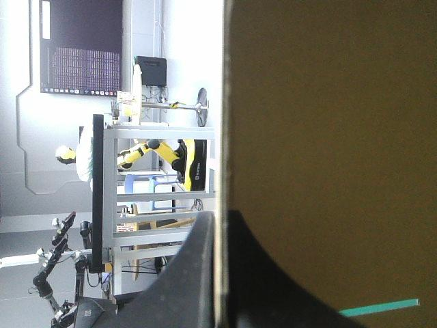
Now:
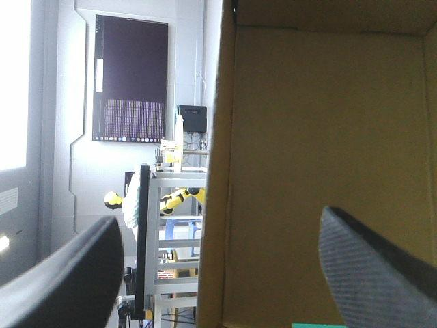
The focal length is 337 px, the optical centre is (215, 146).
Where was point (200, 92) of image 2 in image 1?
[159, 43]
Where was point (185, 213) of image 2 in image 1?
[145, 168]
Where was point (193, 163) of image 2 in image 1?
[153, 117]
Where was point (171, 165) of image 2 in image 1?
[130, 119]
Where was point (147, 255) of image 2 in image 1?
[104, 209]
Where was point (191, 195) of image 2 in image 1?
[151, 149]
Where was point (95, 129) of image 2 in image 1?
[44, 80]
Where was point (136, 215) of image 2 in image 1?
[90, 168]
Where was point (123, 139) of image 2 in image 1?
[76, 91]
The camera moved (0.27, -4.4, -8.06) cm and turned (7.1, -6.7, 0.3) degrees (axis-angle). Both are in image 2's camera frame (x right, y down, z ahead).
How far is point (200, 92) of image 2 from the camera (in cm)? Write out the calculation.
In image 1: (159, 43)
Lens distortion: small
With the camera's turn undone = (159, 43) rotated by (-7.1, 6.7, -0.3) degrees = (200, 88)
Shift in y = 88 - 92 = -4 px, too small to triangulate
Estimated depth ≈ 574.1 cm
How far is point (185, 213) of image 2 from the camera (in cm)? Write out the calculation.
In image 1: (145, 168)
Lens distortion: small
With the camera's turn undone = (145, 168) rotated by (-7.1, 6.7, -0.3) degrees = (185, 210)
Shift in y = 210 - 213 = -3 px, too small to triangulate
Estimated depth ≈ 557.0 cm
